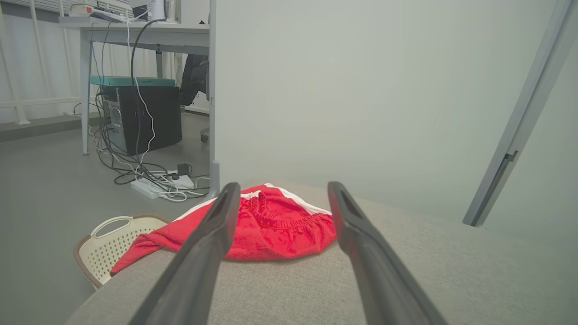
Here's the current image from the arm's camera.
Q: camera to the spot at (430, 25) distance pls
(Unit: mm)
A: 574 millimeters
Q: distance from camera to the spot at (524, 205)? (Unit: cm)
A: 63.4 centimeters
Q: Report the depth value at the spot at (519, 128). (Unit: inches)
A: 23.0 inches
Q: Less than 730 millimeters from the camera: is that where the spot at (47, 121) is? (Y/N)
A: N
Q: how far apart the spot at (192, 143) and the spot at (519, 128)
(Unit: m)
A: 2.135 meters
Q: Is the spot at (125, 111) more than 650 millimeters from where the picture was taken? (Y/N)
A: Y
